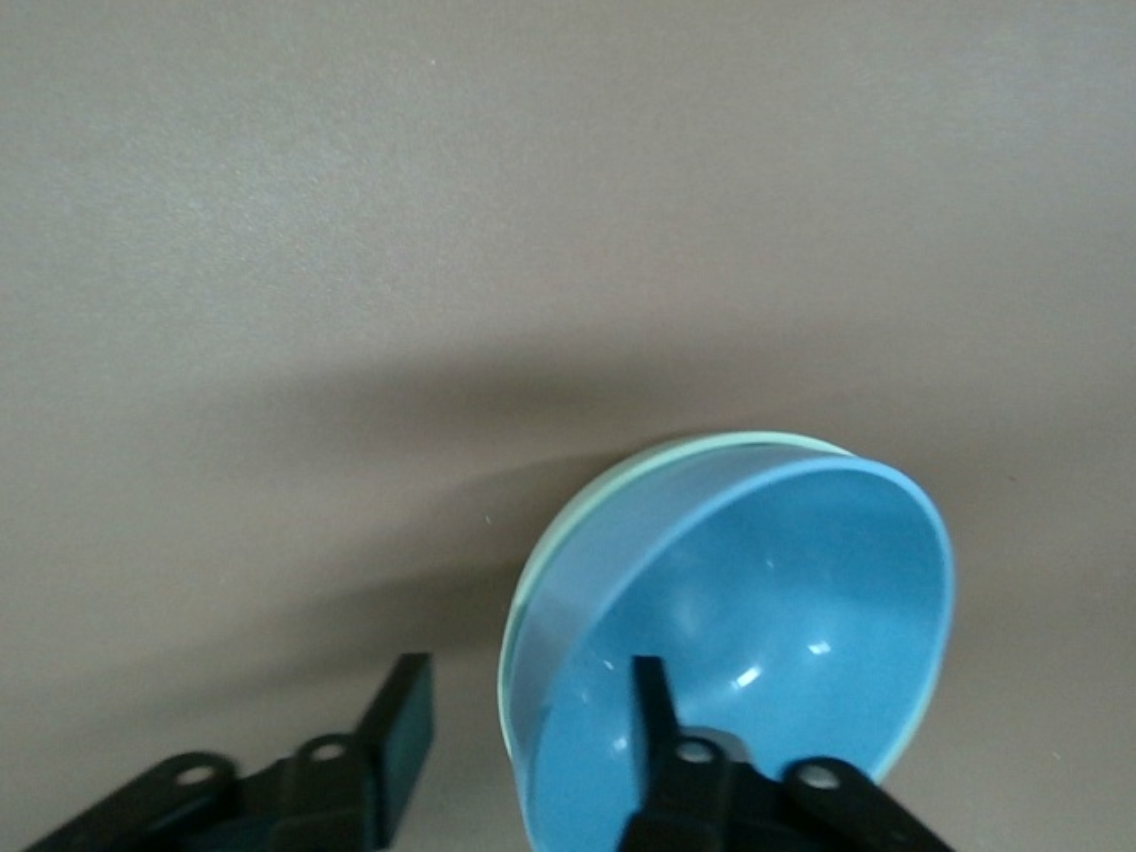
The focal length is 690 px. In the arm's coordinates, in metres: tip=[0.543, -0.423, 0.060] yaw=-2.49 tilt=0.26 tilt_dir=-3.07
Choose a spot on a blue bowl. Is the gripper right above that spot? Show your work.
Blue bowl: pixel (774, 563)
Where the gripper would land: (530, 693)
Offset right in the picture ≈ 0.092 m
Offset up in the picture ≈ 0.000 m
Picture right, in the arm's axes = (cos(yaw), sin(yaw)) = (cos(-2.49), sin(-2.49)) = (-0.795, -0.606)
Picture up, in the arm's axes = (-sin(yaw), cos(yaw)) = (0.606, -0.795)
Move = offset right × picture right + offset up × picture up = 0.092 × (-0.795, -0.606) + 0.000 × (0.606, -0.795) = (-0.073, -0.056) m
Goal = tip + move = (0.543, -0.423) + (-0.073, -0.056) = (0.470, -0.479) m
Distance to move = √((-0.073)² + (-0.056)²) = 0.092 m
Lined up (within 0.02 m)? 0.092 ≥ 0.02, so no
